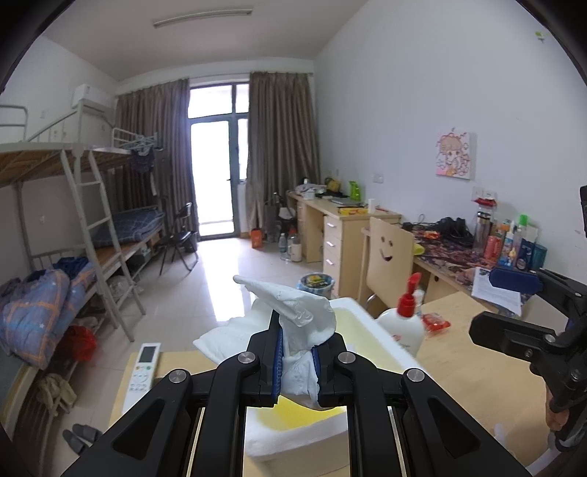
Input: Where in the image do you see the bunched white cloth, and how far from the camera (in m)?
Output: column 304, row 315, 0.10 meters
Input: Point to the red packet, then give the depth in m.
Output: column 436, row 323, 0.43 meters
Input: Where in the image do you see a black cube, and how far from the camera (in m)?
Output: This image doesn't seem to have a black cube in it.
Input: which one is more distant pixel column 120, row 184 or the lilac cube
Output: I don't see a lilac cube.
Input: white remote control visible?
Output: yes
